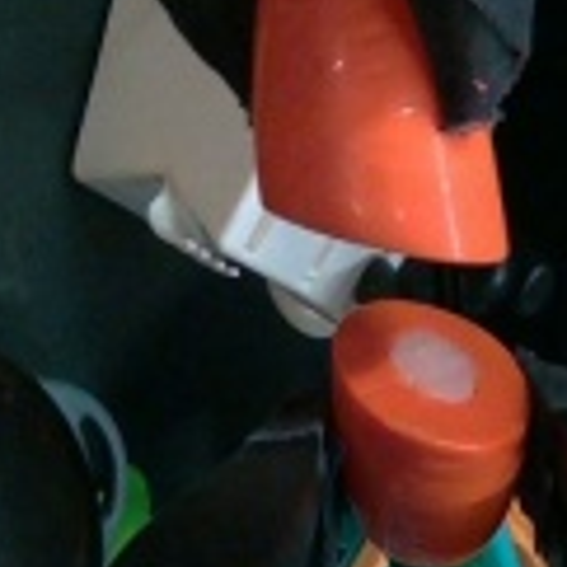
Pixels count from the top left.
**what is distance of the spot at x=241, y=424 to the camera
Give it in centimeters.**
37.8 centimeters

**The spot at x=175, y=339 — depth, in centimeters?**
35.0 centimeters

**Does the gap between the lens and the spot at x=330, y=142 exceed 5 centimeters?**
yes

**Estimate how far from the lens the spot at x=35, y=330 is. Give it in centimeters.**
30.5 centimeters

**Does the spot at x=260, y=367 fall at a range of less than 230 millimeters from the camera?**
no

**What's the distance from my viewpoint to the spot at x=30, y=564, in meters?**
0.225 meters

